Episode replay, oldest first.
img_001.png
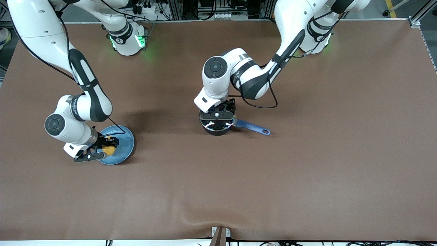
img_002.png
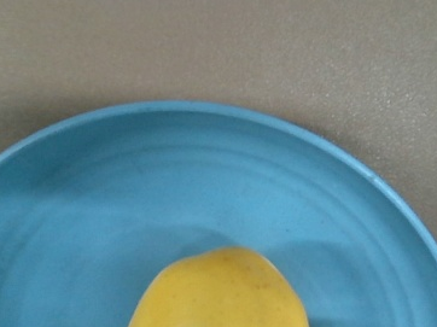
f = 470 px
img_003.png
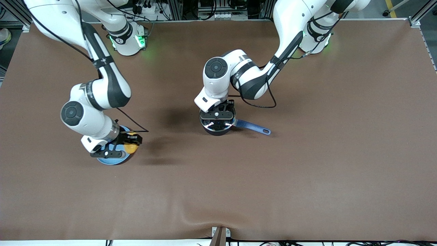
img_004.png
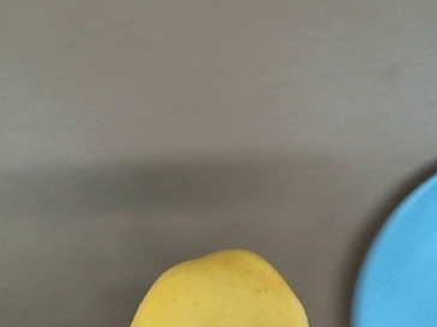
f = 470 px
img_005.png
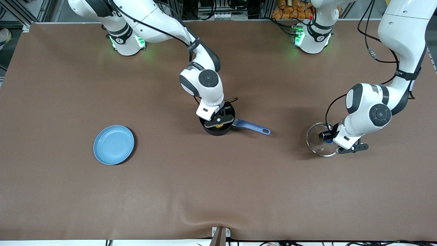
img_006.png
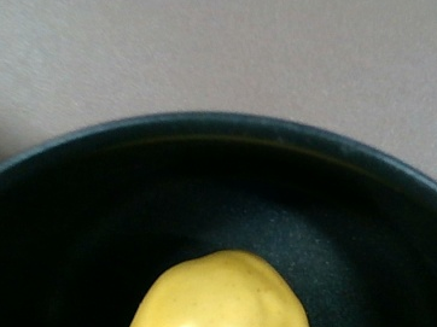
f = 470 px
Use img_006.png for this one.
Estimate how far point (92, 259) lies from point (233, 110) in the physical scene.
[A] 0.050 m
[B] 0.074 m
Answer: [B]
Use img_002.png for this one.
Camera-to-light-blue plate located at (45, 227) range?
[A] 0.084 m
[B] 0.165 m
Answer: [B]
